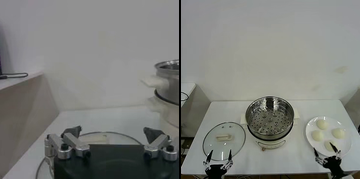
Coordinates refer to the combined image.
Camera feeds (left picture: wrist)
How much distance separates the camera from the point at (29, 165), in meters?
0.472 m or so.
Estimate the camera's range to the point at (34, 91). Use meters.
The depth is 0.825 m.
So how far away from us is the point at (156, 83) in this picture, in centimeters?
33.4 cm from the camera.
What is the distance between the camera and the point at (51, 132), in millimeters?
That's 631 mm.
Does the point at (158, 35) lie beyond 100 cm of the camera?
no
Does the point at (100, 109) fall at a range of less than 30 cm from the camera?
no
